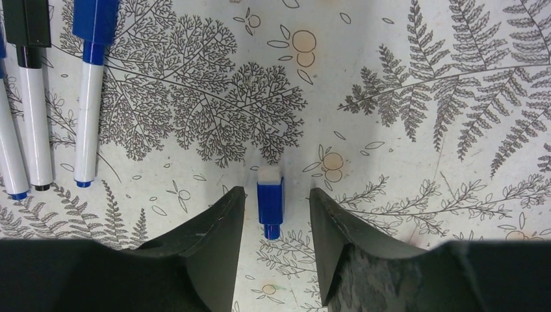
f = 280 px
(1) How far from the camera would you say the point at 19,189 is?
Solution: 16.5 cm.
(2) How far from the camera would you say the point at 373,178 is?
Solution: 14.6 cm.
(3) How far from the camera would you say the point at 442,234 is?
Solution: 15.1 cm.
